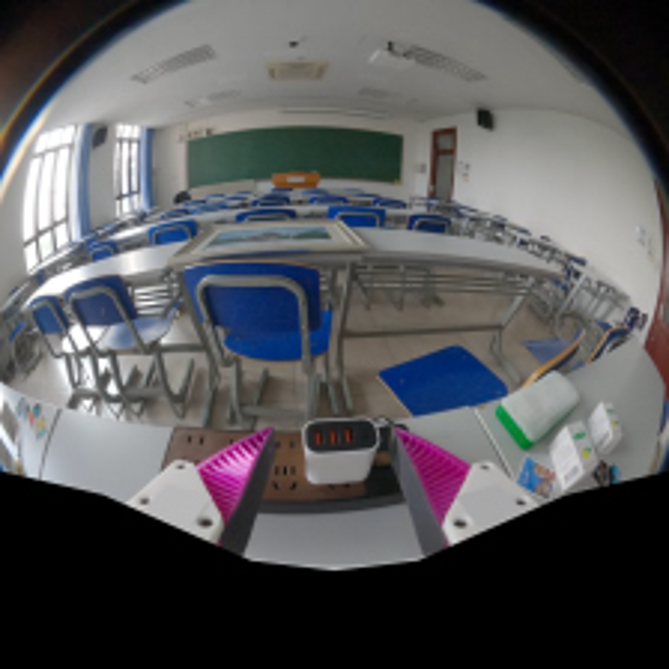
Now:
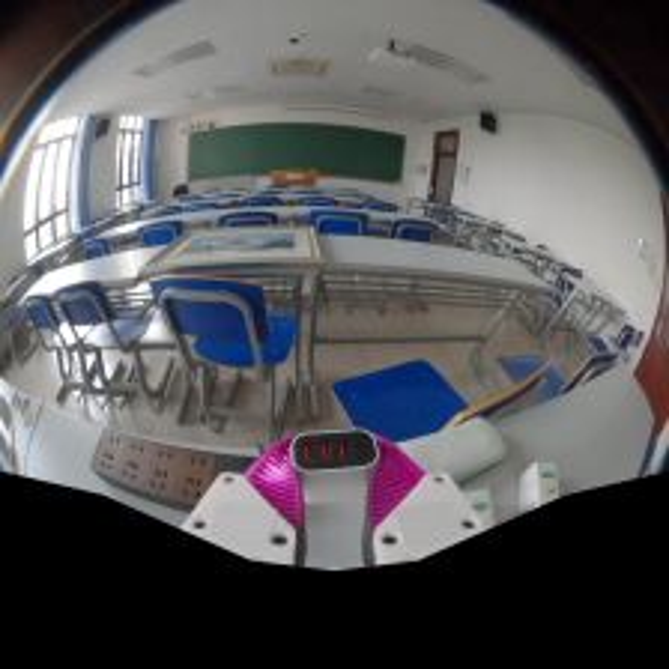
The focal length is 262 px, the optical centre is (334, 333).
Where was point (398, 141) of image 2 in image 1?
[396, 141]
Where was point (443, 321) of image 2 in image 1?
[458, 313]
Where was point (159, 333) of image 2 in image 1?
[179, 334]
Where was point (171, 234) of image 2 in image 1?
[185, 234]
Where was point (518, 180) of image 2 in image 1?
[517, 174]
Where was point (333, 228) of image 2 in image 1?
[352, 223]
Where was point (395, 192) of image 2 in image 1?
[397, 191]
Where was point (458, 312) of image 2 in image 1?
[471, 304]
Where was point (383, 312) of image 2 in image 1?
[401, 306]
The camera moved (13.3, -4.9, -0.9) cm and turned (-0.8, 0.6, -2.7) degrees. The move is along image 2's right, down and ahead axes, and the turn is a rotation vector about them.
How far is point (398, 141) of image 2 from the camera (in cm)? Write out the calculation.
Match in image 1: (396, 141)
Lens distortion: too large to triangulate
Estimated depth ≈ 528.0 cm
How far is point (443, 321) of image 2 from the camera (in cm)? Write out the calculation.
Match in image 1: (458, 313)
Lens distortion: too large to triangulate
Estimated depth ≈ 214.8 cm
